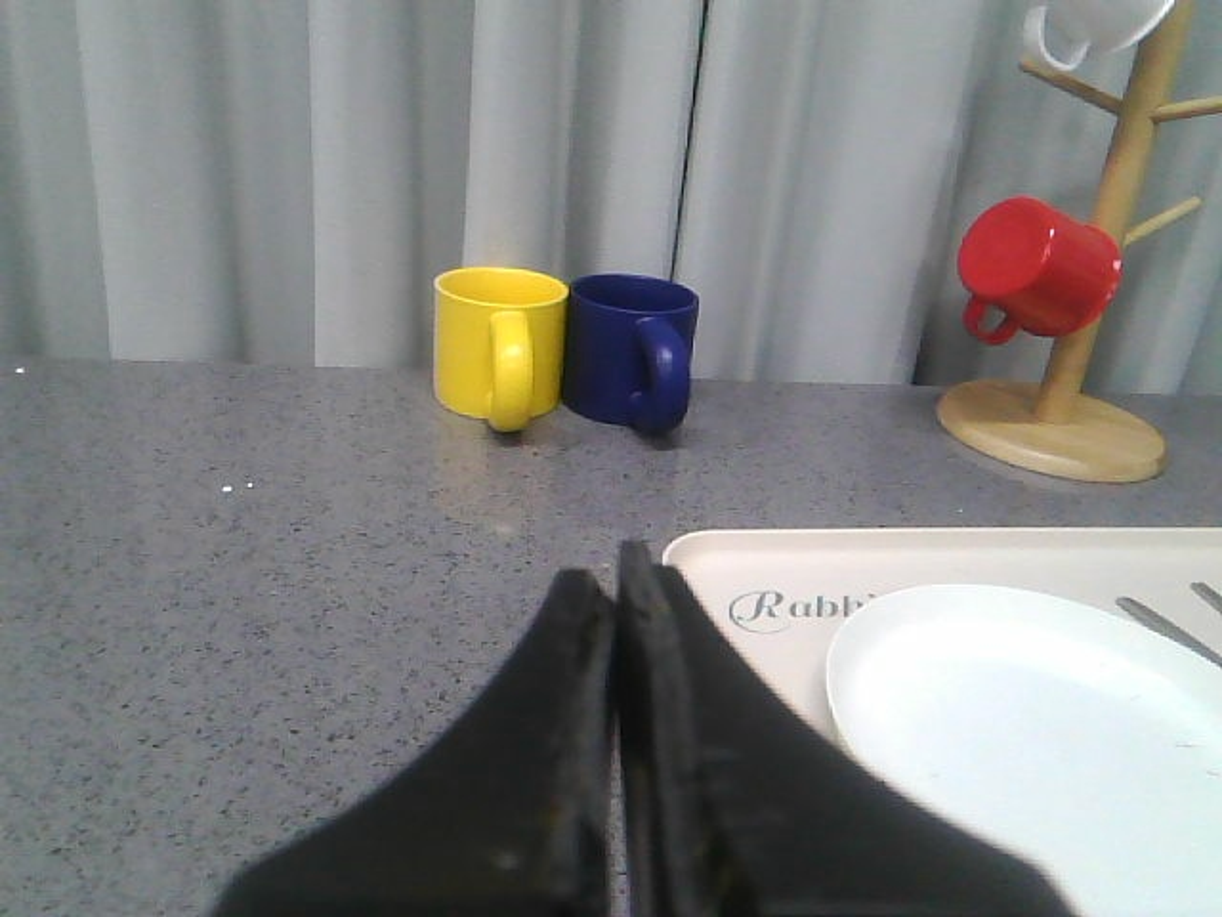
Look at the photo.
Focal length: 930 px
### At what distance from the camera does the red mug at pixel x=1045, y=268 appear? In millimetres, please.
Close to 553 millimetres.

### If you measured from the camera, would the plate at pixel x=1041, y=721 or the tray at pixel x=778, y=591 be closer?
The plate, I think.

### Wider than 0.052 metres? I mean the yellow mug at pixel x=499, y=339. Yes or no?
yes

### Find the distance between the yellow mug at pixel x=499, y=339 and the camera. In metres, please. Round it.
Around 0.57 metres.

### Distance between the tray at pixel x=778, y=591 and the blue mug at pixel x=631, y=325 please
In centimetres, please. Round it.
roughly 21 centimetres

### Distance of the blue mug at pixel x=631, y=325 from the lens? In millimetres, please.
Looks like 590 millimetres.

